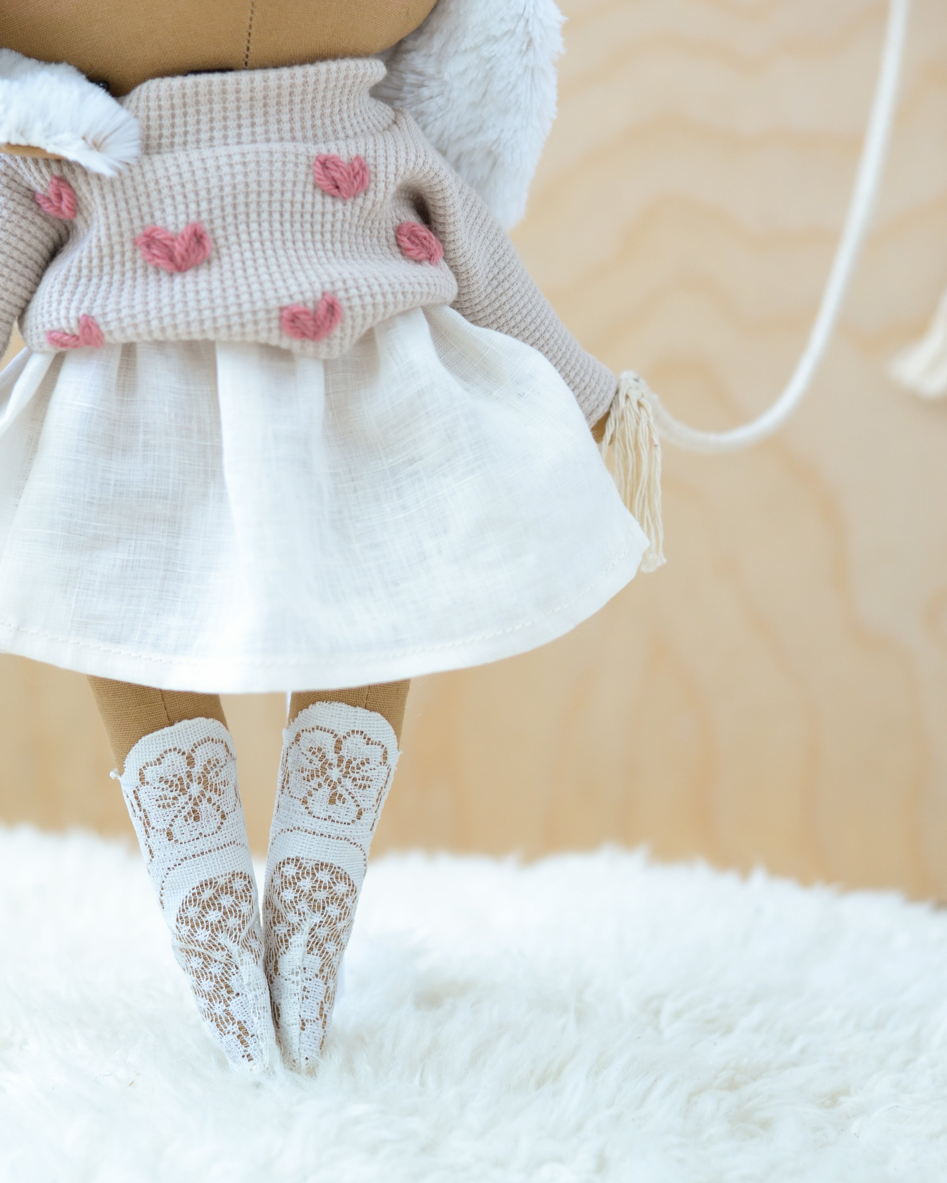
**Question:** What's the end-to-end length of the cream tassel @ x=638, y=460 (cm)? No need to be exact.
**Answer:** Estimated 5 centimeters.

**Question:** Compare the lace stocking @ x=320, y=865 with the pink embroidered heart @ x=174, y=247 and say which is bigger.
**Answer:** The lace stocking is bigger in reality.

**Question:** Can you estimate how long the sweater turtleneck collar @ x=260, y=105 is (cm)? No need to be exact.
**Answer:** I make the sweater turtleneck collar @ x=260, y=105 about 5 centimeters.

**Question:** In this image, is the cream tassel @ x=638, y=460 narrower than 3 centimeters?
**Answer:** yes

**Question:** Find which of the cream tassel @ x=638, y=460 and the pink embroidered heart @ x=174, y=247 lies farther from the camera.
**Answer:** The cream tassel sits farther back.

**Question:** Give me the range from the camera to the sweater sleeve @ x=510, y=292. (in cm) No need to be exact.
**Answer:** Around 44 centimeters.

